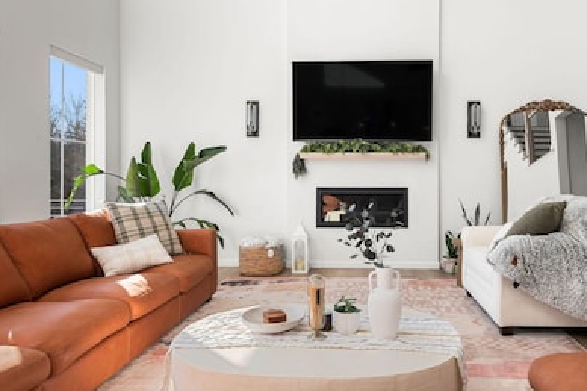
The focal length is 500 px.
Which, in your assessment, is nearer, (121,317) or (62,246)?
(121,317)

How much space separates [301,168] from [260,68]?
1.23 metres

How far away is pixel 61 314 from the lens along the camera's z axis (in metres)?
2.41

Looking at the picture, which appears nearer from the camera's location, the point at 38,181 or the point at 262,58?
the point at 38,181

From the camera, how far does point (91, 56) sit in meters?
5.28

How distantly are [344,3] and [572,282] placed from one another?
3741mm

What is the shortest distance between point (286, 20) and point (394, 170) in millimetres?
2029

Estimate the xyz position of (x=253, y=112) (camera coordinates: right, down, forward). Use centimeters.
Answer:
(-42, -91, 553)

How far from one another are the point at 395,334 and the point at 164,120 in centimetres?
439

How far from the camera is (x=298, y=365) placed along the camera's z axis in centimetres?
183

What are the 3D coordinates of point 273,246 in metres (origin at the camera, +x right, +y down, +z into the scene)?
(-0.19, 0.51, 5.18)

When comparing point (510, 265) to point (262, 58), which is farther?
point (262, 58)

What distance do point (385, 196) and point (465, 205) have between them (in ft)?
2.91

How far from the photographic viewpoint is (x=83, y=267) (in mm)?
3301

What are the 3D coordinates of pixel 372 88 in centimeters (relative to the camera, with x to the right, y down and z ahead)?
(85, -114, 518)

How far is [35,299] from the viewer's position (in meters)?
2.86

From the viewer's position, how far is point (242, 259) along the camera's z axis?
5.22 m

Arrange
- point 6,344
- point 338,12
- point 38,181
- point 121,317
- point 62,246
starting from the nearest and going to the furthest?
point 6,344
point 121,317
point 62,246
point 38,181
point 338,12

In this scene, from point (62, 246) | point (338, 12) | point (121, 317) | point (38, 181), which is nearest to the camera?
point (121, 317)

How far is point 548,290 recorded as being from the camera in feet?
9.53

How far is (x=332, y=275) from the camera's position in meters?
5.05

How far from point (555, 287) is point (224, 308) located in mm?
2368

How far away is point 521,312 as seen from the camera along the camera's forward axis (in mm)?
3020
